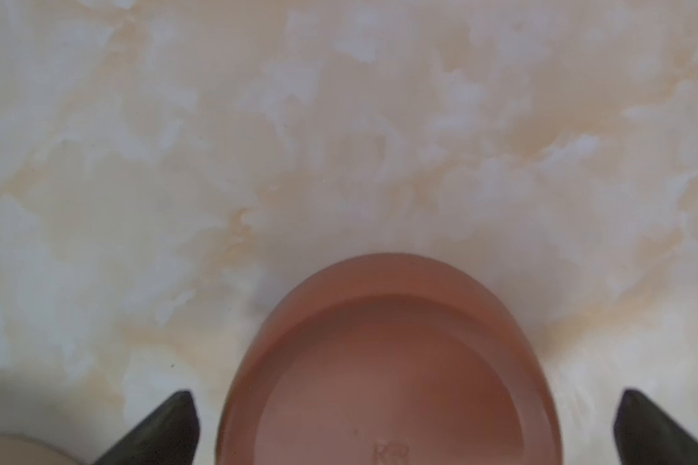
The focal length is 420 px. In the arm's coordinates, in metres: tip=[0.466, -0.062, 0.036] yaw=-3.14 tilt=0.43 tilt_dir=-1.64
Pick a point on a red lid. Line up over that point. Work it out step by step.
Red lid: pixel (391, 449)
Where the gripper would land: (407, 417)
Error right in the picture ≈ -0.004 m
Error up in the picture ≈ -0.008 m
Picture right, in the arm's axes = (cos(yaw), sin(yaw)) = (cos(-3.14), sin(-3.14)) = (-1.000, -0.002)
Picture up, in the arm's axes = (-sin(yaw), cos(yaw)) = (0.002, -1.000)
Move = error right × picture right + error up × picture up = -0.004 × (-1.000, -0.002) + (-0.008) × (0.002, -1.000) = (0.004, 0.008) m
New position = tip + move = (0.466, -0.062) + (0.004, 0.008) = (0.470, -0.054) m
Distance to move = √(0.004² + 0.008²) = 0.009 m
Lined up before the move (within 0.02 m)? 0.009 < 0.02, so yes
